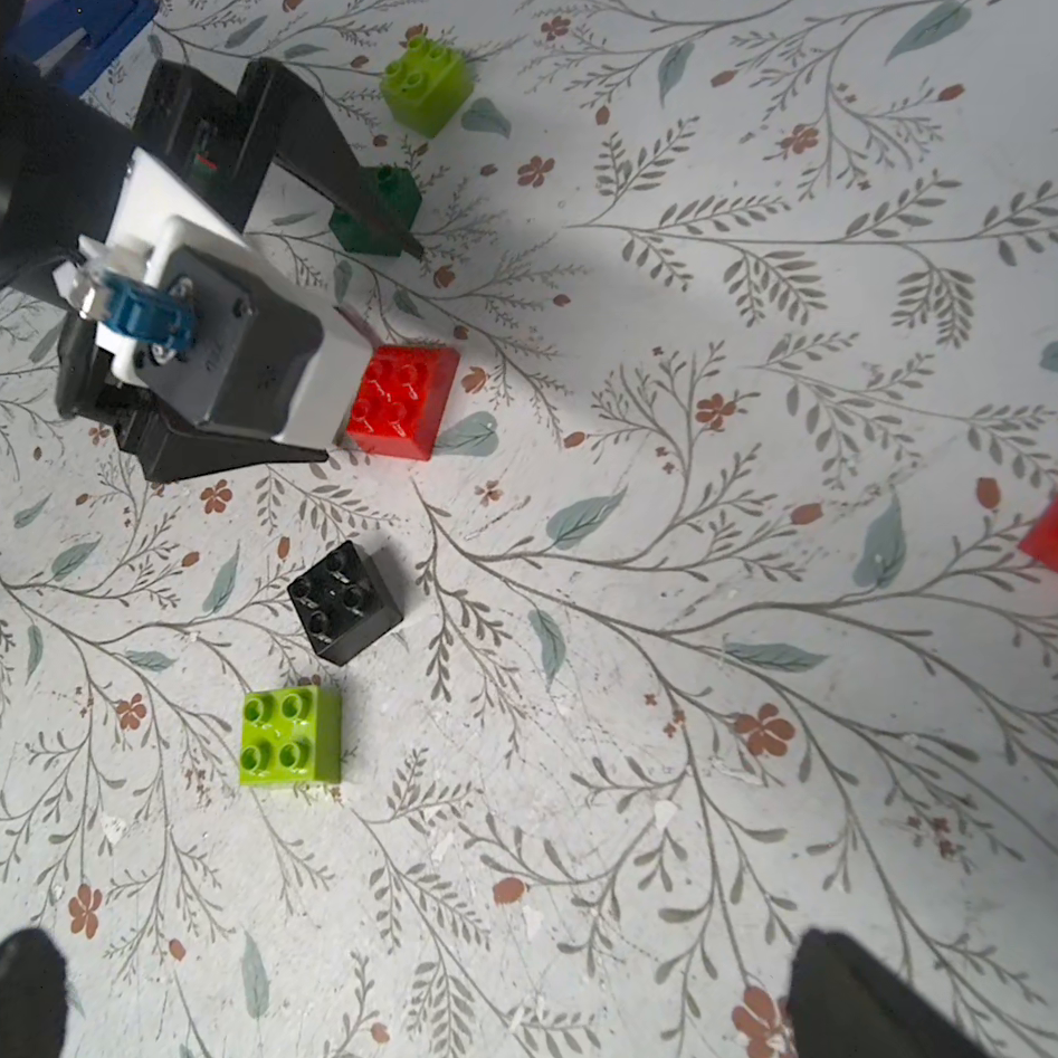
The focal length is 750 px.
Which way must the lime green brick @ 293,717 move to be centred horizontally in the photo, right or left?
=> right
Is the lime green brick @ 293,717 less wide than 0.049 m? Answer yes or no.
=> yes
